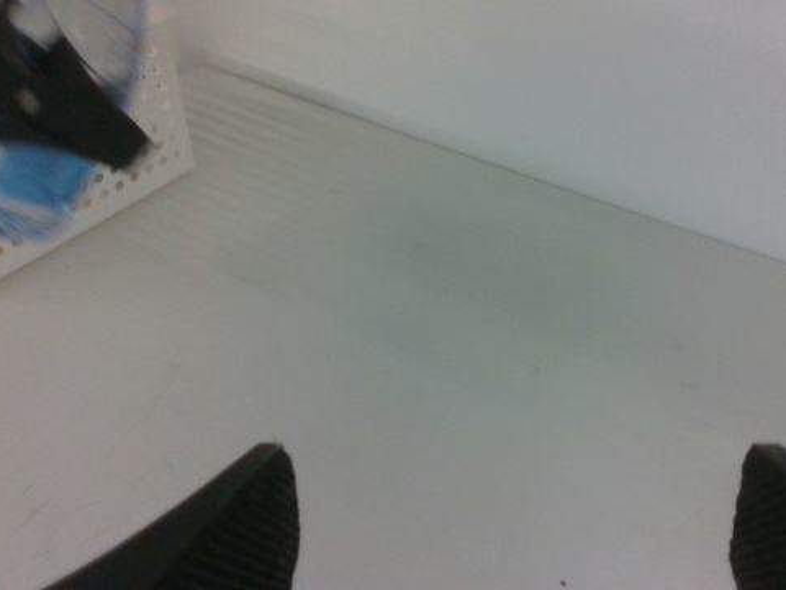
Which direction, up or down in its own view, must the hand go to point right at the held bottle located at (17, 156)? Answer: up
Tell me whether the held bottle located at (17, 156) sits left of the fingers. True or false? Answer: true
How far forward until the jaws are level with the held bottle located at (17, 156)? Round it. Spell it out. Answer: twenty-two centimetres
